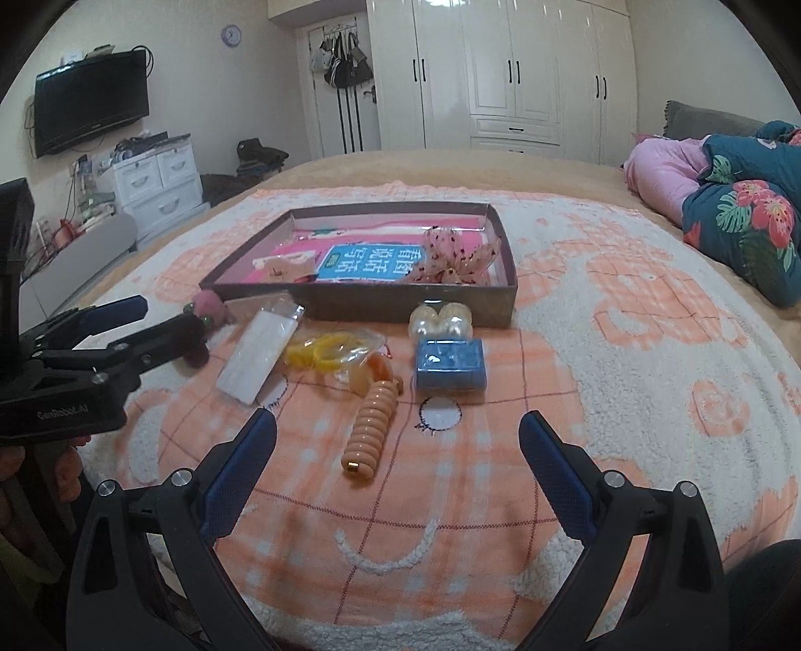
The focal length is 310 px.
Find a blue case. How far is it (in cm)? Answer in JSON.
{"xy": [446, 364], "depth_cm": 18.0}
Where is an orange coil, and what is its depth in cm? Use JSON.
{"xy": [368, 434], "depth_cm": 15.3}
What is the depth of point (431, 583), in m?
0.099
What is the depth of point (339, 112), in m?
2.707
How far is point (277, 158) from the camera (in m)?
2.059
